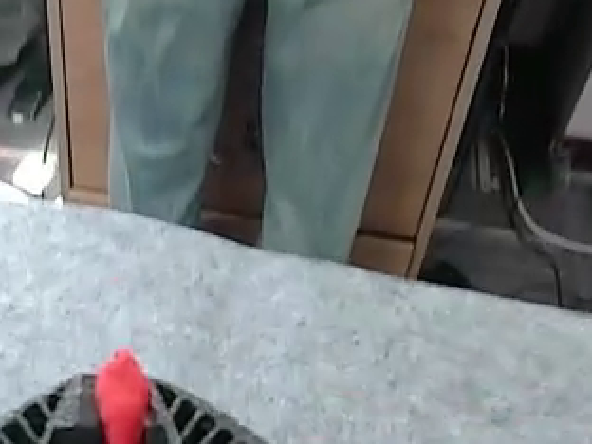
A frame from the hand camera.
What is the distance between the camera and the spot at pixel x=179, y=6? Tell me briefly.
From the lens, the spot at pixel x=179, y=6 is about 849 millimetres away.
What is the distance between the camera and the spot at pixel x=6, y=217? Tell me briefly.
From the lens, the spot at pixel x=6, y=217 is about 413 millimetres away.
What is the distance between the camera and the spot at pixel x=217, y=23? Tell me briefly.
From the lens, the spot at pixel x=217, y=23 is about 881 millimetres away.
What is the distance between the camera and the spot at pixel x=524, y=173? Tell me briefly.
From the lens, the spot at pixel x=524, y=173 is about 1793 millimetres away.
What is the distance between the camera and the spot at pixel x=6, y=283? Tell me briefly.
From the lens, the spot at pixel x=6, y=283 is about 379 millimetres away.
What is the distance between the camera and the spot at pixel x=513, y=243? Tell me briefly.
From the lens, the spot at pixel x=513, y=243 is about 1610 millimetres away.
